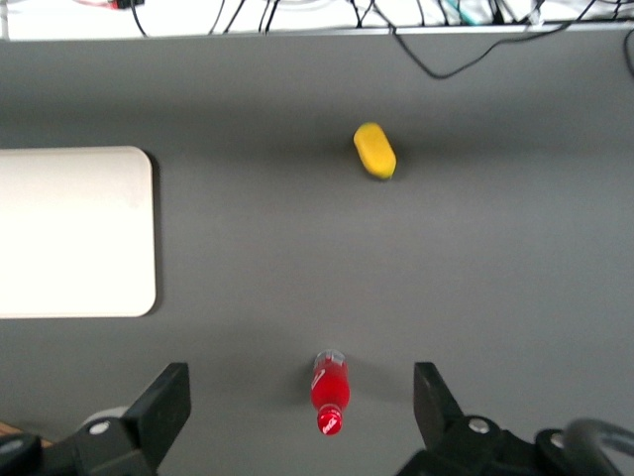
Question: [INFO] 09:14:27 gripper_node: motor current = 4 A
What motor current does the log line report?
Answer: The log line reports a motor current of 4 A.

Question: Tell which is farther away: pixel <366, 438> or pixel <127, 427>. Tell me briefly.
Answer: Pixel <366, 438>, I'd say.

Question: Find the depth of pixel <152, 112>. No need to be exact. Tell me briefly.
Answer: Roughly 602 mm from the viewpoint.

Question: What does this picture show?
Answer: It shows a grey surface with a small red bottle, a yellow object and a white rounded-corner panel on it, with black gripper parts at the bottom edge.

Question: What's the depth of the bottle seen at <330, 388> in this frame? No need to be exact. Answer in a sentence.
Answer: It's about 479 mm away.

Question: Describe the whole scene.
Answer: A plain grey surface holds a few scattered items: a white panel with rounded corners on the left, a smooth yellow object toward the top, and a red bottle near the bottom. Dark cables run across a bright area along the top edge. Black gripper parts reach in from the two lower corners.

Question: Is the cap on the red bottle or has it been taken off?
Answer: The cap is on the bottle.

